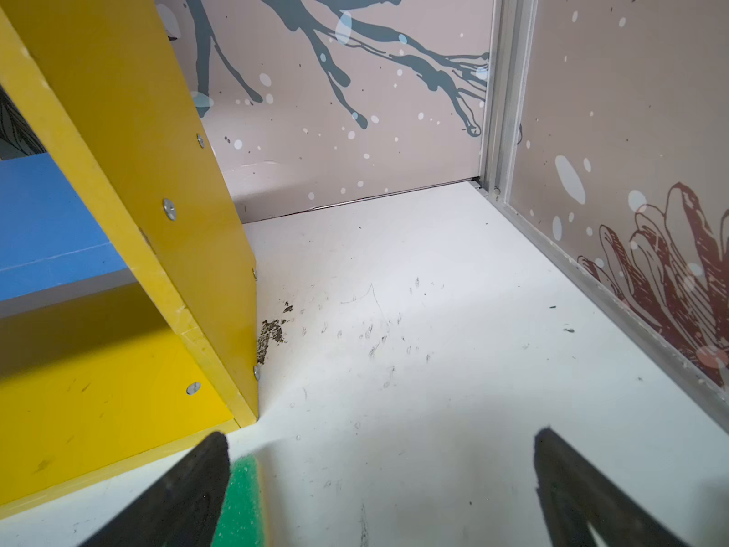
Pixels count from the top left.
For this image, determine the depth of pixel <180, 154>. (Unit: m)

0.204 metres

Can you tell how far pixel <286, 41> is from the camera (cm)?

38.1 centimetres

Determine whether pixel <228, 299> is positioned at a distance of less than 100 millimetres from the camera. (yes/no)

no

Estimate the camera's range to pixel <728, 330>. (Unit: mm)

215 millimetres

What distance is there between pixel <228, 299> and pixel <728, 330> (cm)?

37.2 centimetres

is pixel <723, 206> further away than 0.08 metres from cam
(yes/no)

yes

